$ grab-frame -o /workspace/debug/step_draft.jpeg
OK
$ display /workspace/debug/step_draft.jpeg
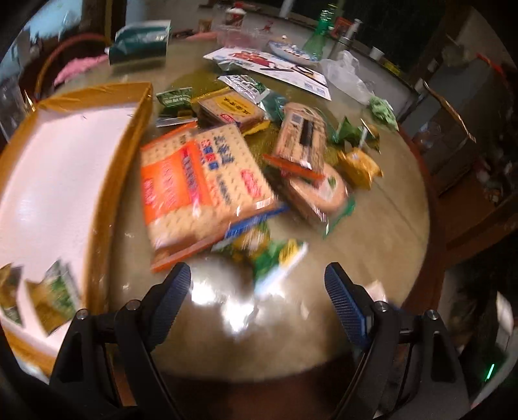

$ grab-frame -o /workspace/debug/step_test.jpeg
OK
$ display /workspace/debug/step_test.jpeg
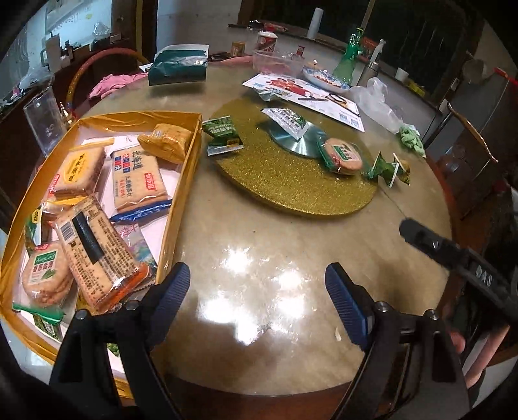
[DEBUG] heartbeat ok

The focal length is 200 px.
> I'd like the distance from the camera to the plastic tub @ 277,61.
It's 450 millimetres away.
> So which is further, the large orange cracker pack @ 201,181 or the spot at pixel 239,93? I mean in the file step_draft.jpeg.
The spot at pixel 239,93 is the farther one.
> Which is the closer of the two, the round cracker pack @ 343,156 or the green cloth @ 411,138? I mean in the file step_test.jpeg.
The round cracker pack, by the look of it.
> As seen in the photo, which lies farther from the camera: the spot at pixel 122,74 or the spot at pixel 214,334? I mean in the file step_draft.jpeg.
Looks like the spot at pixel 122,74.
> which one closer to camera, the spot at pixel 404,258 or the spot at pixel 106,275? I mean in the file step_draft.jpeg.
It looks like the spot at pixel 106,275 is nearer.
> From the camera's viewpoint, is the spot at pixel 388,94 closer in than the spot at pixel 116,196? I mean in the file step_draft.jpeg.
No
